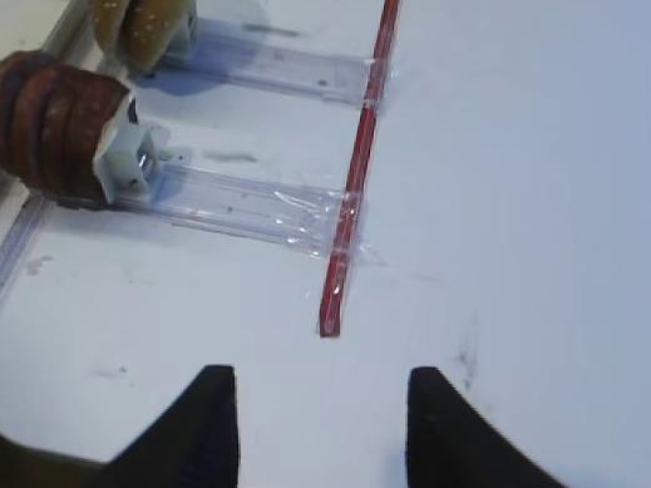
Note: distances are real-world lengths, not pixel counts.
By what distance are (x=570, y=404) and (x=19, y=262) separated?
281 millimetres

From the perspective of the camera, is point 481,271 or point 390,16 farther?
point 390,16

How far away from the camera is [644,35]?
43.6 centimetres

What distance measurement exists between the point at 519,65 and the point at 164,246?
262 millimetres

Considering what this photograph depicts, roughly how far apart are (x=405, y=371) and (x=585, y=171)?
17.2 centimetres

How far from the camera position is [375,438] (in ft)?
0.917

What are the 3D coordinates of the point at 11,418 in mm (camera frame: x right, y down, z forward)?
(-139, 77, 274)

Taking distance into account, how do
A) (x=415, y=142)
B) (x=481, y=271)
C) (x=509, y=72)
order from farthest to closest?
(x=509, y=72) → (x=415, y=142) → (x=481, y=271)

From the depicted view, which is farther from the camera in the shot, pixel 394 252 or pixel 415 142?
pixel 415 142

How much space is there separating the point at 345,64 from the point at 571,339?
220 mm

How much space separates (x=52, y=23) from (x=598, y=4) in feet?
1.251

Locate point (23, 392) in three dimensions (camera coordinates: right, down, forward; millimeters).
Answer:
(-138, 67, 280)

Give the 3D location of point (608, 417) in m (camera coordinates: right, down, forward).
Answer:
(0.134, 0.082, 0.292)

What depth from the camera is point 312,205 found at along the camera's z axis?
34.4 centimetres

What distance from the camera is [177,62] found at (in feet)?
1.277

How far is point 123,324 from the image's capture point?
300mm

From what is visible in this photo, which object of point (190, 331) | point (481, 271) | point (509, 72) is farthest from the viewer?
point (509, 72)

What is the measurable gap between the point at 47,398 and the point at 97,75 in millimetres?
159

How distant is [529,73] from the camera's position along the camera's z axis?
40.9cm

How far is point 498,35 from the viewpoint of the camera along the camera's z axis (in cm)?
42.6

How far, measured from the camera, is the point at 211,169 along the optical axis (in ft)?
1.157

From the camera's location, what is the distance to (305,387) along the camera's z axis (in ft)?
0.951

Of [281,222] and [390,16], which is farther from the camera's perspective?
[390,16]
